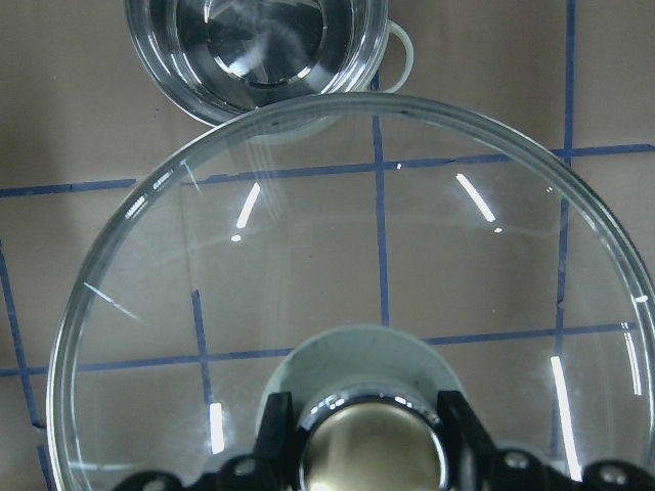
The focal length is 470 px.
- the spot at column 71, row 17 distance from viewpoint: 54 cm
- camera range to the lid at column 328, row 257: 59 cm
